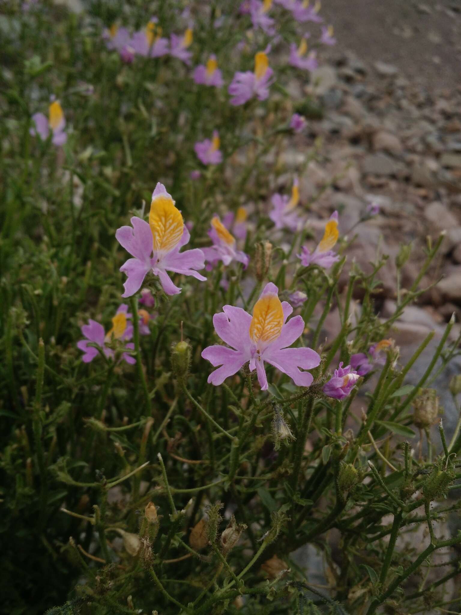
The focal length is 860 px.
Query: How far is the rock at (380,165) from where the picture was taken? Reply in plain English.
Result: Maybe 628 mm.
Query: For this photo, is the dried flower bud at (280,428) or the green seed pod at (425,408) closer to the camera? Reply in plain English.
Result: The dried flower bud is in front.
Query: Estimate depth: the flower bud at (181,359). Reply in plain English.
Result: 212 mm from the camera.
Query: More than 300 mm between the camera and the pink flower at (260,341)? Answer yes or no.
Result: No.
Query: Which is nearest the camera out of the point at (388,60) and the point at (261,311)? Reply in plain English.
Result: The point at (261,311) is nearer the lens.
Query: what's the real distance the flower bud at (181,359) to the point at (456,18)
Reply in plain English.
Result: I'd say 418 mm.
